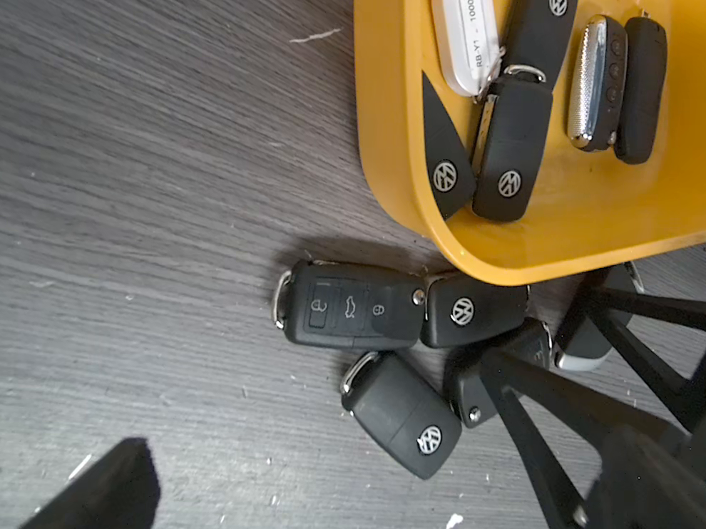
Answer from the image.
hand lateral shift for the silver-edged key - Right: 5 inches
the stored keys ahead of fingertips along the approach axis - 6 inches
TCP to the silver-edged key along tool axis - 6 inches
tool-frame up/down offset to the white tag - Up: 2 inches
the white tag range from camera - 8 inches
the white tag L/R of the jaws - Right
